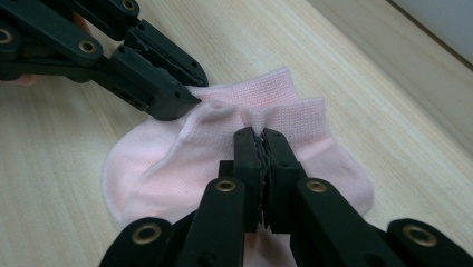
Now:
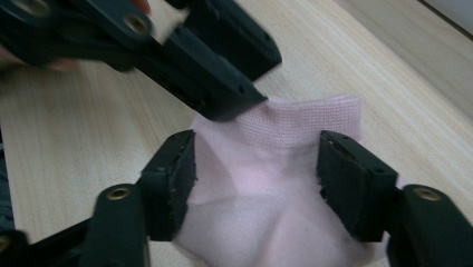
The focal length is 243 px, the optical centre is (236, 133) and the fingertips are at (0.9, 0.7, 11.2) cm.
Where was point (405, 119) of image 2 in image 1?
[352, 97]
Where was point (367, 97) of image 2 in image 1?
[317, 77]
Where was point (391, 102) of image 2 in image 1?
[339, 81]
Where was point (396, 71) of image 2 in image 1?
[344, 51]
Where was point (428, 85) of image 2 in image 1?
[372, 63]
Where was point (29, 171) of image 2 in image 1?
out of view
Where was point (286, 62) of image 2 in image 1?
[240, 47]
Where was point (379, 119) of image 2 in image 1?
[327, 96]
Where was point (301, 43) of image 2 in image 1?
[255, 26]
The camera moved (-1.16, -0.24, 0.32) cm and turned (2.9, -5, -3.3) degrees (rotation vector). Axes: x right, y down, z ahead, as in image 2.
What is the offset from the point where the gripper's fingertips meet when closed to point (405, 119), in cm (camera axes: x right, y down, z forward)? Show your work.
Match in image 1: (352, 97)
Lens distortion: small
Corrected for the turn = (352, 97) rotated by (-2.9, 5, 3.3) degrees = (380, 116)
Shift in x = 380 - 405 = -25 px
Pixels from centre = 380 - 236 = 144 px
Depth = (focal length × move right - pixels from centre × move ahead) / shift = (243 × (-1.16) - 144 × 0.32) / (-25) = (-281.88 - 46.08) / (-25) = -327.96 / (-25) = 13.1 cm
Right of the camera = (x - centre x) × depth / focal length = (405 - 236) × 13.1 / 243 = 9.1 cm
Down from the camera = (y - centre y) × depth / focal length = (119 - 133) × 13.1 / 243 = -0.8 cm
From the fingertips = (right, down, depth) - fingertips = (9.1, -0.8, 13.1) - (0.9, 0.7, 11.2) = (8.2, -1.5, 1.9) cm
Between the fingers? no
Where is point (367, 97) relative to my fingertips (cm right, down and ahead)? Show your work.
Match in image 1: (317, 77)
Lens distortion: small
Corrected for the turn = (317, 77) rotated by (-2.9, 5, 3.3) degrees = (343, 94)
Shift in x = 343 - 367 = -24 px
Pixels from centre = 343 - 236 = 107 px
Depth = (focal length × move right - pixels from centre × move ahead) / shift = (243 × (-1.16) - 107 × 0.32) / (-24) = (-281.88 - 34.24) / (-24) = -316.12 / (-24) = 13.2 cm
Right of the camera = (x - centre x) × depth / focal length = (367 - 236) × 13.2 / 243 = 7.1 cm
Down from the camera = (y - centre y) × depth / focal length = (97 - 133) × 13.2 / 243 = -2.0 cm
From the fingertips = (right, down, depth) - fingertips = (7.1, -2.0, 13.2) - (0.9, 0.7, 11.2) = (6.2, -2.7, 2.0) cm
Between the fingers? no
